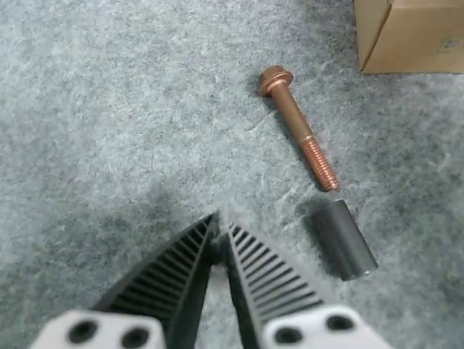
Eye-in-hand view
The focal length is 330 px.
From one end to the other, the dark sleeve at [343, 240] is roughly 3.4 cm.
The real width of the dark sleeve at [343, 240] is roughly 1.9 cm.
Along the camera's viewing axis, the dark sleeve at [343, 240] is 14.7 cm out.
